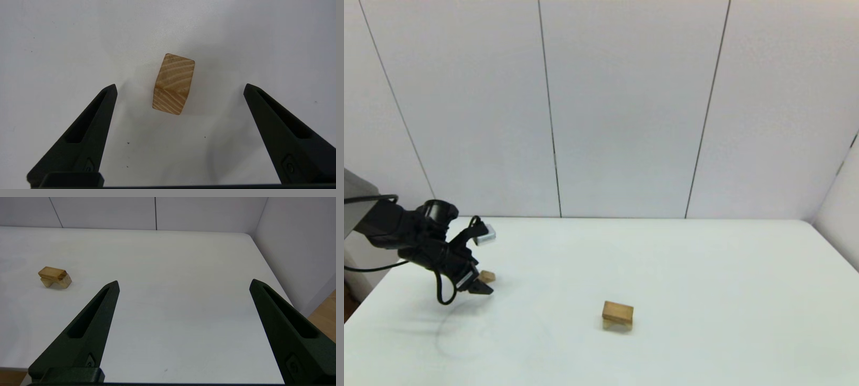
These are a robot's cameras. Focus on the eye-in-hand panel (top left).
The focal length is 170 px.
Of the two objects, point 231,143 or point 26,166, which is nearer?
point 231,143

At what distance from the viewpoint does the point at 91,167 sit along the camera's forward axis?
0.253 ft

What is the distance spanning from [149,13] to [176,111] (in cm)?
7.9

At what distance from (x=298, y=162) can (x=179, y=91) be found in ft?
0.243

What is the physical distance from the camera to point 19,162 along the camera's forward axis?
169 mm

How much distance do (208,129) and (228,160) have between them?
35mm

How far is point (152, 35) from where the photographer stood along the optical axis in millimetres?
134

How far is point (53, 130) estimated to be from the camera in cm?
15.8

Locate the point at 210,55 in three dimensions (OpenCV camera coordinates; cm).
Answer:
(3.1, -3.2, 13.4)

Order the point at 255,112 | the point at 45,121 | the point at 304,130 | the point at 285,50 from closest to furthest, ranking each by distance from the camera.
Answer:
the point at 304,130 < the point at 255,112 < the point at 285,50 < the point at 45,121

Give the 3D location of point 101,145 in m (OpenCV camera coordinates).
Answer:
(-0.037, 0.026, 0.090)

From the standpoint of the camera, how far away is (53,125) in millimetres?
157

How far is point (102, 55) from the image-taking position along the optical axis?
5.51 inches

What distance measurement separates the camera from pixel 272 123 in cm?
8.9

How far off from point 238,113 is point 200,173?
6.6 centimetres

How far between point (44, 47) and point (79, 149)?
0.386 ft

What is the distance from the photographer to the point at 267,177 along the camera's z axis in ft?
0.501

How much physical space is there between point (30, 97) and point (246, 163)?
8.07 inches

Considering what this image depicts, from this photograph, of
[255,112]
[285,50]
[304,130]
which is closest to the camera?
[304,130]

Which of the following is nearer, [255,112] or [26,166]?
[255,112]

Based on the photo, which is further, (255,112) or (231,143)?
(231,143)

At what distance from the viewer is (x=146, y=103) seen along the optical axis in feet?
0.479

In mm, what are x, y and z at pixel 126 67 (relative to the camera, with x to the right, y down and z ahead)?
(-37, -24, 141)
